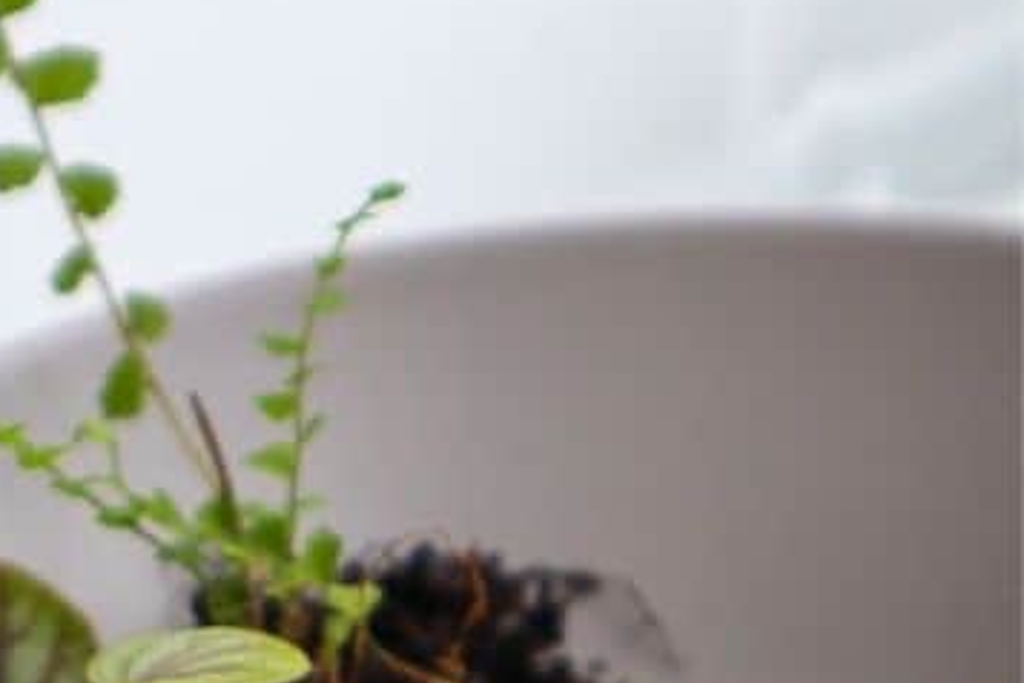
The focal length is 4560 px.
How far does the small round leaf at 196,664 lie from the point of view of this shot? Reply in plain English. 458 mm, roughly.
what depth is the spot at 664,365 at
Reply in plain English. 559 mm from the camera.
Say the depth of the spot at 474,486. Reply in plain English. It's about 558 mm away.
